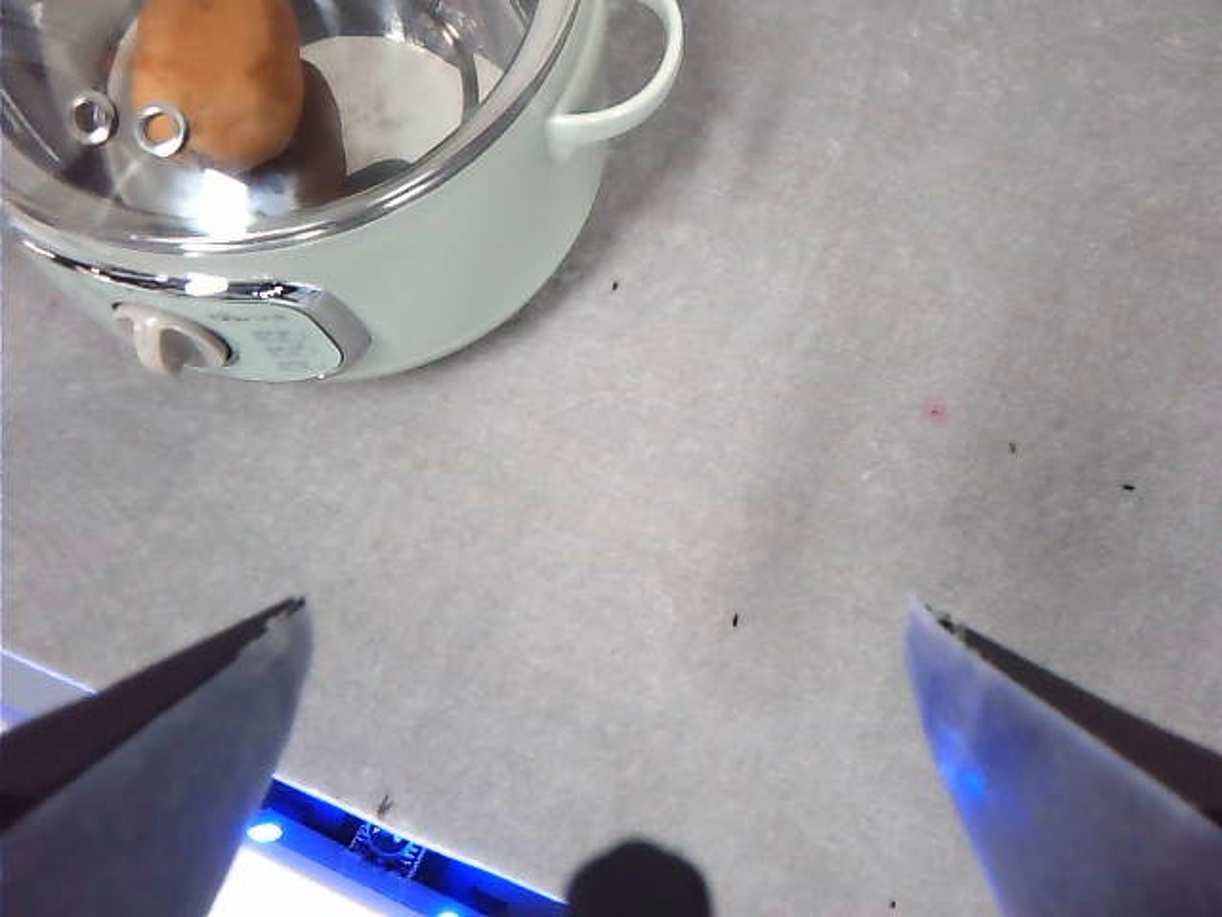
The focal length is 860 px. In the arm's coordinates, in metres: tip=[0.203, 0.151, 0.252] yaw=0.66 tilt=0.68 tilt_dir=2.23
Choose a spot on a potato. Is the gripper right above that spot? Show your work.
Potato: pixel (218, 58)
Where the gripper would land: (618, 691)
Offset right in the image: about -0.153 m
Offset up in the image: about 0.224 m
Image right, in the arm's axes = (cos(yaw), sin(yaw)) = (cos(0.66), sin(0.66)) = (0.790, 0.613)
Image up, in the arm's axes = (-sin(yaw), cos(yaw)) = (-0.613, 0.790)
Move = offset right * image right + offset up * image up = -0.153 * (0.790, 0.613) + 0.224 * (-0.613, 0.790) = (-0.258, 0.083) m
Goal = tip + move = (0.203, 0.151) + (-0.258, 0.083) = (-0.055, 0.234) m
Length of the move = sqrt((-0.258)^2 + 0.083^2) = 0.271 m
Lined up (within 0.02 m)? 0.271 >= 0.02, so no
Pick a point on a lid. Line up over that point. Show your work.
Lid: pixel (218, 163)
Where the gripper would land: (618, 691)
Offset right in the image: about -0.158 m
Offset up in the image: about 0.193 m
Image right, in the arm's axes = (cos(yaw), sin(yaw)) = (cos(0.66), sin(0.66)) = (0.790, 0.613)
Image up, in the arm's axes = (-sin(yaw), cos(yaw)) = (-0.613, 0.790)
Move = offset right * image right + offset up * image up = -0.158 * (0.790, 0.613) + 0.193 * (-0.613, 0.790) = (-0.243, 0.056) m
Goal = tip + move = (0.203, 0.151) + (-0.243, 0.056) = (-0.040, 0.207) m
Length of the move = sqrt((-0.243)^2 + 0.056^2) = 0.249 m
Lined up to begin with (within 0.02 m)? 0.249 >= 0.02, so no
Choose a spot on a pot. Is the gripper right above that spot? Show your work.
Pot: pixel (430, 190)
Where the gripper would land: (618, 691)
Offset right in the image: about -0.062 m
Offset up in the image: about 0.149 m
Image right, in the arm's axes = (cos(yaw), sin(yaw)) = (cos(0.66), sin(0.66)) = (0.790, 0.613)
Image up, in the arm's axes = (-sin(yaw), cos(yaw)) = (-0.613, 0.790)
Move = offset right * image right + offset up * image up = -0.062 * (0.790, 0.613) + 0.149 * (-0.613, 0.790) = (-0.140, 0.080) m
Goal = tip + move = (0.203, 0.151) + (-0.140, 0.080) = (0.063, 0.231) m
Length of the move = sqrt((-0.140)^2 + 0.080^2) = 0.161 m
Lined up (within 0.02 m)? 0.161 >= 0.02, so no
